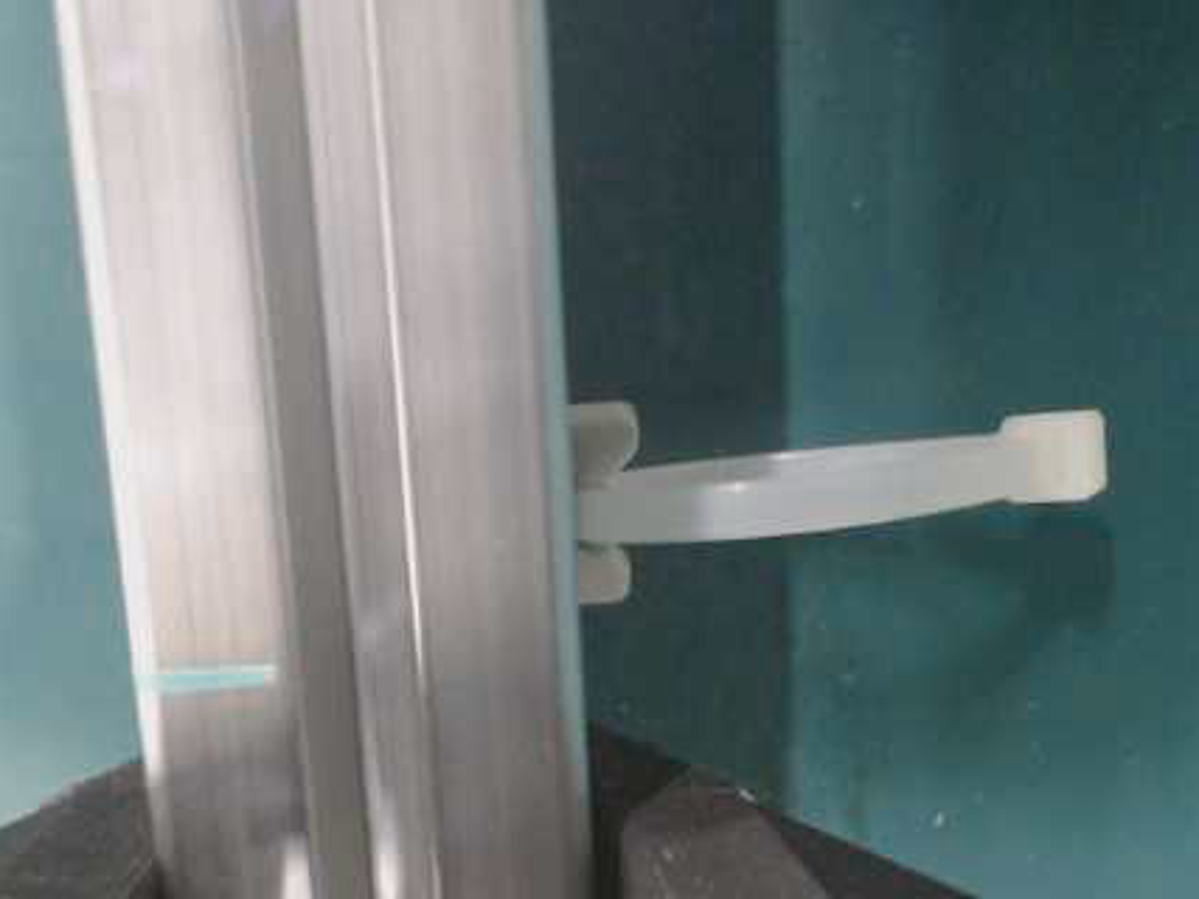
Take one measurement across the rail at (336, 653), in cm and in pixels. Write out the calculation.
Real span: about 2.7 cm
Endpoints: (134, 667), (576, 637)
Span in the image = sqrt((576 - 134)^2 + (667 - 637)^2) = 443 px
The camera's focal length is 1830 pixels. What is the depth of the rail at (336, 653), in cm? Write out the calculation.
Distance from the camera = focal length * real span / span in the image = 1830 * 2.7 / 443 = 11.2 cm
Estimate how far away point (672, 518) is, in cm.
14.7
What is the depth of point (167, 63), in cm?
10.7
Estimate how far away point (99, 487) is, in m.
0.157
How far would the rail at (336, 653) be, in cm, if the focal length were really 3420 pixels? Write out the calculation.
Distance from the camera = focal length * real span / span in the image = 3420 * 2.7 / 443 = 20.8 cm
